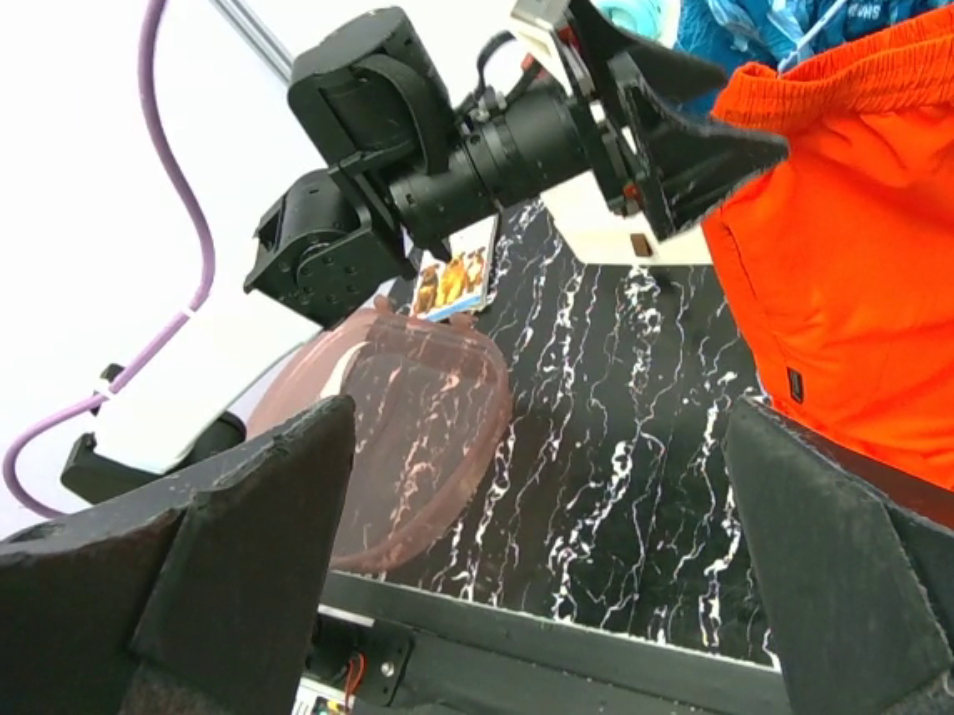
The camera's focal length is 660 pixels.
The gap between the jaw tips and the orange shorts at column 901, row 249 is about 42 centimeters.
